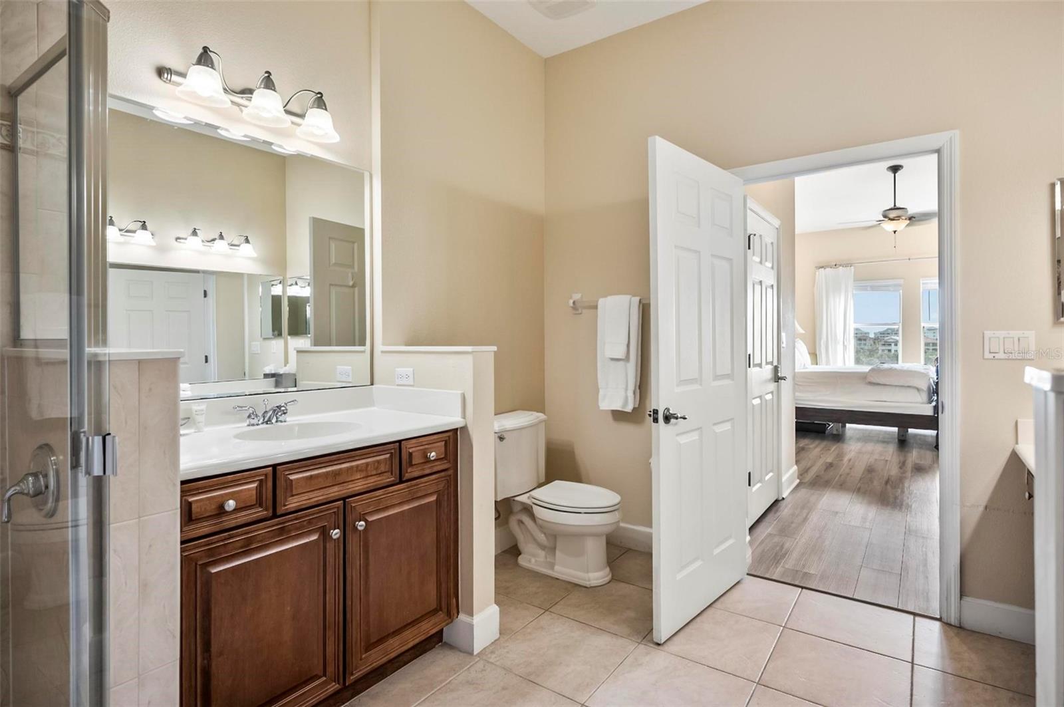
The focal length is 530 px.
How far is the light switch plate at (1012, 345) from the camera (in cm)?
219.6
